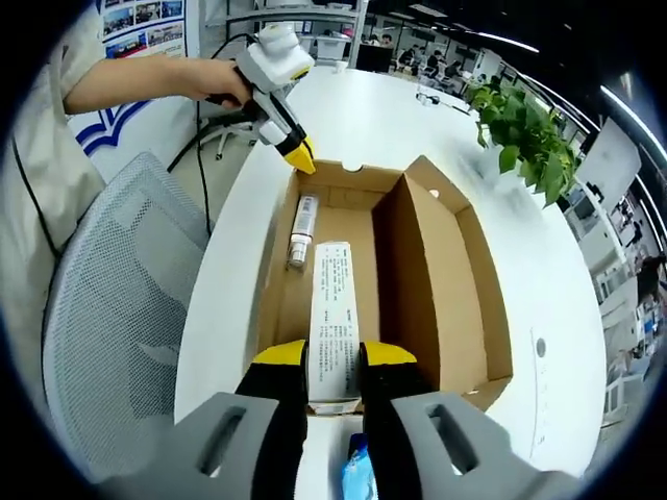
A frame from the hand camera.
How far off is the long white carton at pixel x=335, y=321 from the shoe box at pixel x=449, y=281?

174 millimeters

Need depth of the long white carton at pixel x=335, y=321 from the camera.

116 millimeters

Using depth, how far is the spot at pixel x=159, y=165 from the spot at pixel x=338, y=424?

387 millimeters

